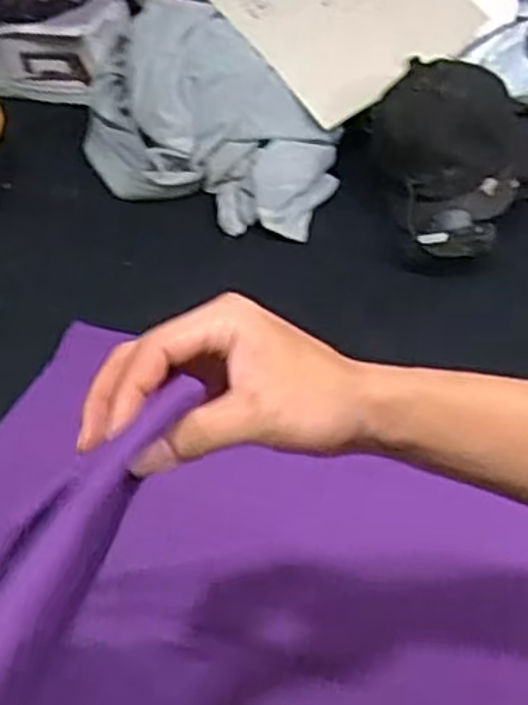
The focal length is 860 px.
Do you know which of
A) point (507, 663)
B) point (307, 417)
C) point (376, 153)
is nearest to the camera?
point (307, 417)

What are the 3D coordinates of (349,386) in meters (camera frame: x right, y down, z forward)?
(0.042, 0.016, 0.423)

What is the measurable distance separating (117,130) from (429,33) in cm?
41.9

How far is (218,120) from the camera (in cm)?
100.9

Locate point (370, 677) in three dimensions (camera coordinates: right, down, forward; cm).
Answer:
(8.2, 24.4, 68.2)

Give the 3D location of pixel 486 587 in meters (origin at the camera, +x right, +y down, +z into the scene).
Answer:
(0.181, 0.188, 0.711)

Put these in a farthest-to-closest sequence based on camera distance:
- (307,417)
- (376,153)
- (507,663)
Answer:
(376,153)
(507,663)
(307,417)

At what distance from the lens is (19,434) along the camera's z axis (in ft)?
2.56

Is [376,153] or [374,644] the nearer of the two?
[374,644]

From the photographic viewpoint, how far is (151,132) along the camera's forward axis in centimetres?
101.5

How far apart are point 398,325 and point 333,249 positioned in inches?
4.84

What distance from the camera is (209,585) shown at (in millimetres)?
720

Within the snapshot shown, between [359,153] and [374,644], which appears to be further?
[359,153]

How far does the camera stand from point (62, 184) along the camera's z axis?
106.8 centimetres

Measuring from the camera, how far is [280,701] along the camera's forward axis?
67.3 centimetres

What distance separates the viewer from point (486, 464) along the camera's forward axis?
0.45 meters

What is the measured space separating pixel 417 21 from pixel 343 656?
30.12 inches

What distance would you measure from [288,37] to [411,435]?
0.75 m

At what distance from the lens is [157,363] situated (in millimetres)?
411

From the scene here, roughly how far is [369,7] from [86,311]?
52.8 cm

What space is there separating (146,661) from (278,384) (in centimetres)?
36.2

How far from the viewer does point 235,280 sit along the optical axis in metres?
1.00

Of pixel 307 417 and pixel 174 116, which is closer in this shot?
pixel 307 417
